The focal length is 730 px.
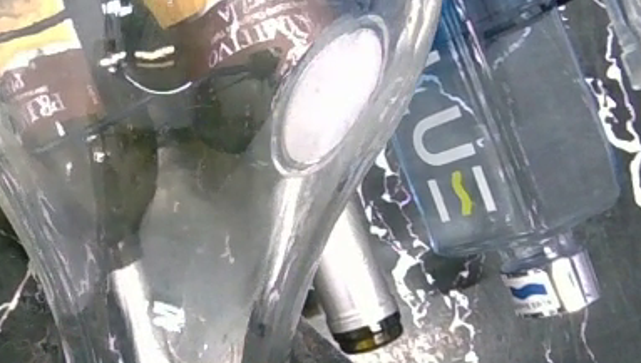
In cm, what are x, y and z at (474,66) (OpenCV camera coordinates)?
(5.6, -4.3, 29.1)

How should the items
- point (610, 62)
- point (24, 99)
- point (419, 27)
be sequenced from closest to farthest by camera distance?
point (24, 99), point (419, 27), point (610, 62)

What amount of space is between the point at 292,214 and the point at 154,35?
0.035m

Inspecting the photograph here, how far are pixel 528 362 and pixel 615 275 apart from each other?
0.064m

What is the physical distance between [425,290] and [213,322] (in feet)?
0.850

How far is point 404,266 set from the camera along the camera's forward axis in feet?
1.183

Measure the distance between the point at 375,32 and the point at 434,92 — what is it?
0.630 ft

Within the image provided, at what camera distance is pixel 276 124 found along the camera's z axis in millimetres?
110

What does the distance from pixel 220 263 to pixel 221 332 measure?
1.2cm

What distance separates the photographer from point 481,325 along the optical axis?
0.369 meters

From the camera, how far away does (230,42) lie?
0.103 meters

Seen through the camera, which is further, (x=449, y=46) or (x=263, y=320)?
(x=449, y=46)

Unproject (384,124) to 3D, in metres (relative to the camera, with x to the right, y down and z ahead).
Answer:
(0.010, -0.009, 0.126)

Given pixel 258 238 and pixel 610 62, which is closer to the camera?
pixel 258 238

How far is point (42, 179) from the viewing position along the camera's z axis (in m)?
0.105

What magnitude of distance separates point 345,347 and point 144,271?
194 millimetres

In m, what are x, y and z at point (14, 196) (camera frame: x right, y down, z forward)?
(-0.048, 0.002, 0.108)

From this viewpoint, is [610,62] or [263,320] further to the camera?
[610,62]

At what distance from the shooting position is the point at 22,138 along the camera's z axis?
10.3cm

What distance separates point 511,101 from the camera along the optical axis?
0.295 m

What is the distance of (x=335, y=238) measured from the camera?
11.36 inches

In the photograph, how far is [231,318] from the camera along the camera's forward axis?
4.54 inches

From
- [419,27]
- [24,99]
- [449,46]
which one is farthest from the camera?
[449,46]
